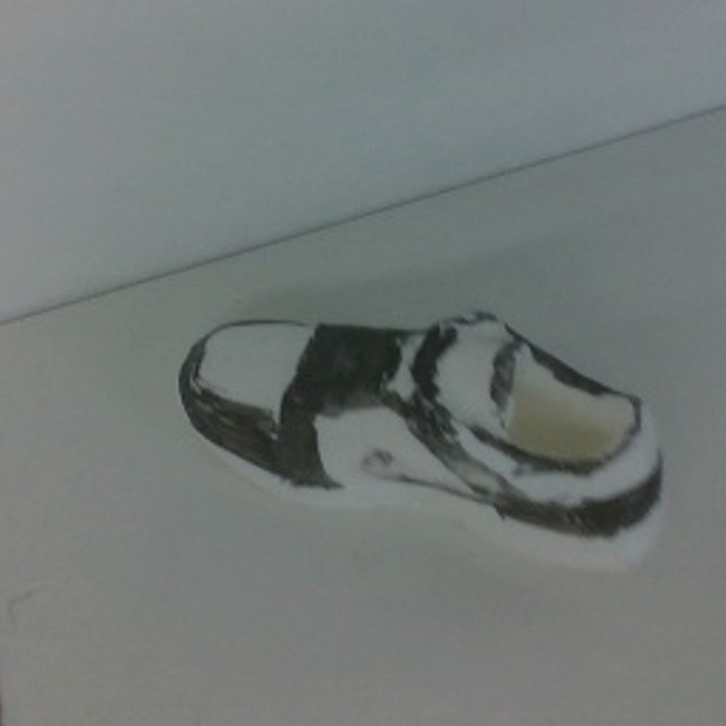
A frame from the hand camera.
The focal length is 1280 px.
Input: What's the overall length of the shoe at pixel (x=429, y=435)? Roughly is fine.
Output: around 166 mm
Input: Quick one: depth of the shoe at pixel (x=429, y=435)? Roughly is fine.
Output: around 399 mm
